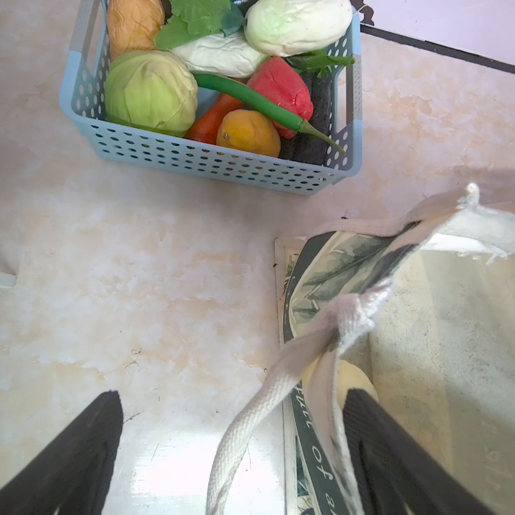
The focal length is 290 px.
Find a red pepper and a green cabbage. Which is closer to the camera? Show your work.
Red pepper: pixel (275, 81), depth ≈ 31.1 cm
Green cabbage: pixel (149, 83), depth ≈ 26.5 cm
Comparison: 26.5 < 31.1
Closer: green cabbage
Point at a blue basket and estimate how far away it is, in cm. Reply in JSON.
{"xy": [124, 143], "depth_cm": 28.7}
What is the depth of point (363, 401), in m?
0.086
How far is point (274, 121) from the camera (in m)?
0.312
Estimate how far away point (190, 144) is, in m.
0.270
